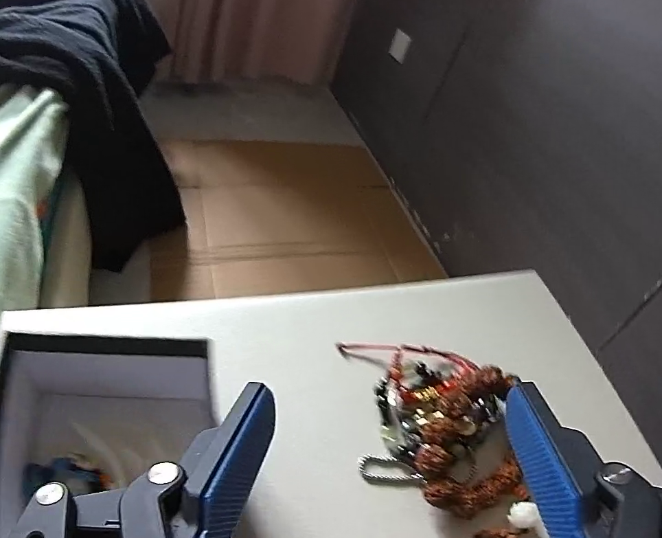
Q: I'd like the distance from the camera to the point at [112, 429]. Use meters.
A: 0.186
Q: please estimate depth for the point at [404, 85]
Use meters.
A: 1.150
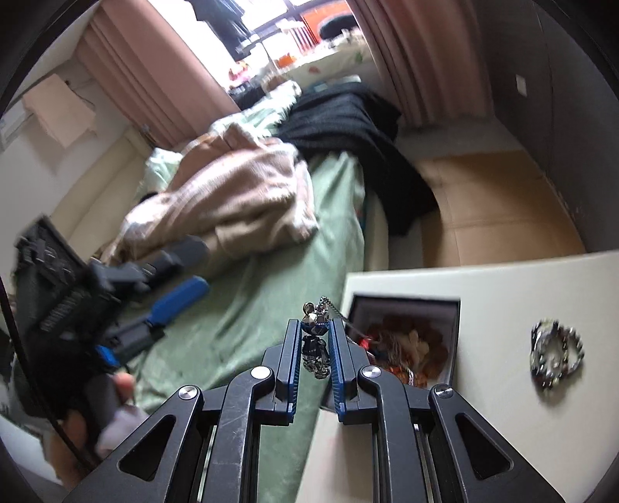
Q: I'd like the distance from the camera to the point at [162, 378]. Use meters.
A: 0.352
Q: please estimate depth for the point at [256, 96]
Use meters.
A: 1.307
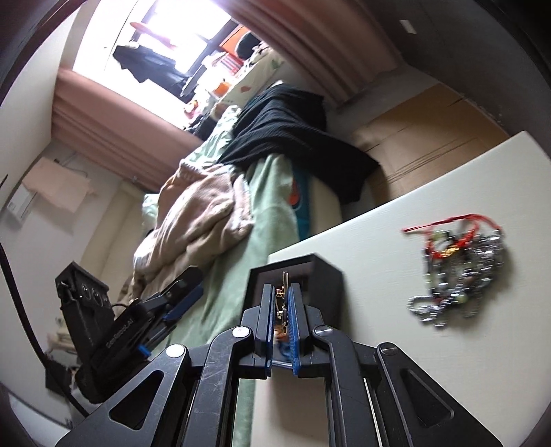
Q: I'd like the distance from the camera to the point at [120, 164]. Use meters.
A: 1.688
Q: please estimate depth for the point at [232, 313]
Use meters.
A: 0.351
